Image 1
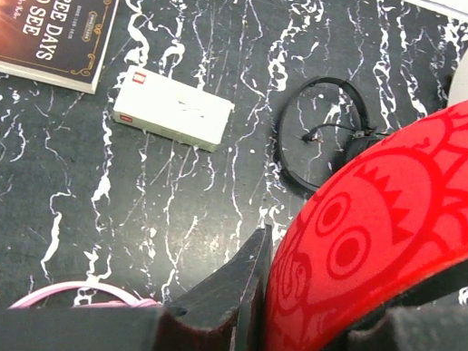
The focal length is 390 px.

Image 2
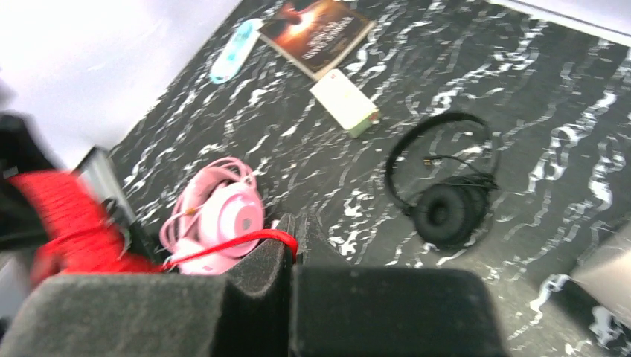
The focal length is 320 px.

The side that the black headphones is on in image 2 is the right.
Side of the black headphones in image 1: right.
